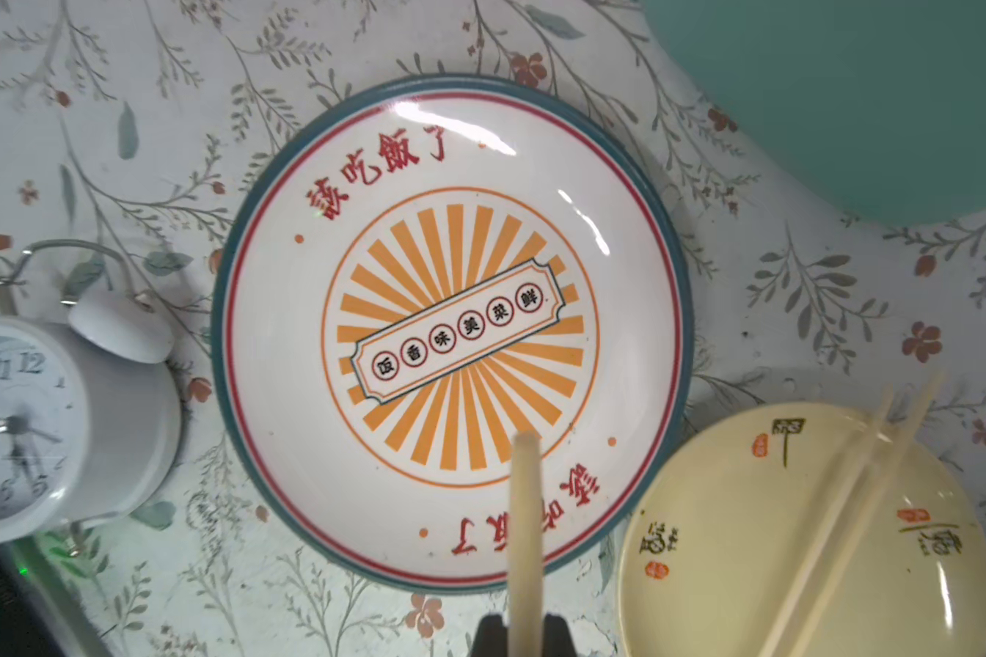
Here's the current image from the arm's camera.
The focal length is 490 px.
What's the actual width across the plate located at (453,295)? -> Around 20.0 cm across.
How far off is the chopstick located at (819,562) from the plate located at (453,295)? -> The distance is about 19.3 cm.
